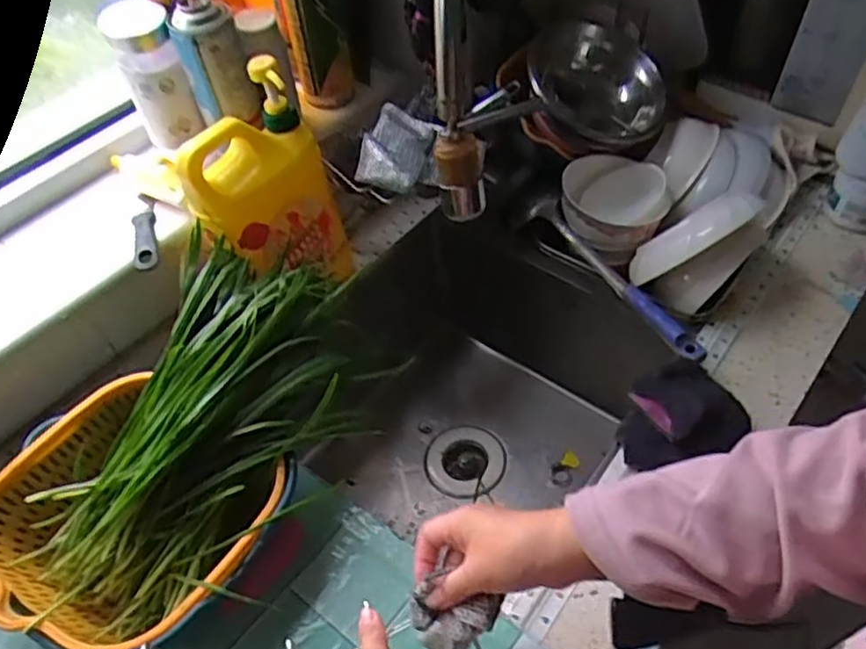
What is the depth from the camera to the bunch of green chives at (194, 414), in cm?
61.4
